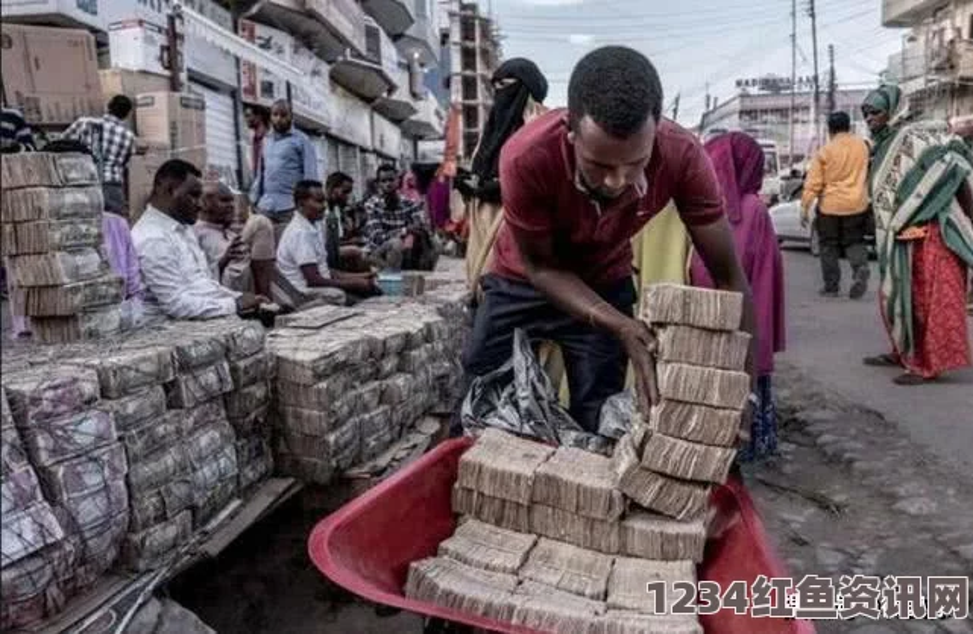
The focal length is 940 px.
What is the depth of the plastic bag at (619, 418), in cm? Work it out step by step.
Edge pixels: (628, 389), (609, 439)
Actual size ≈ 15.4 cm
Apparent size = √((628 - 609)² + (439 - 389)²) = 53 px
Depth = focal length · actual size / apparent size = 940 · 15.4 / 53 = 273.1 cm
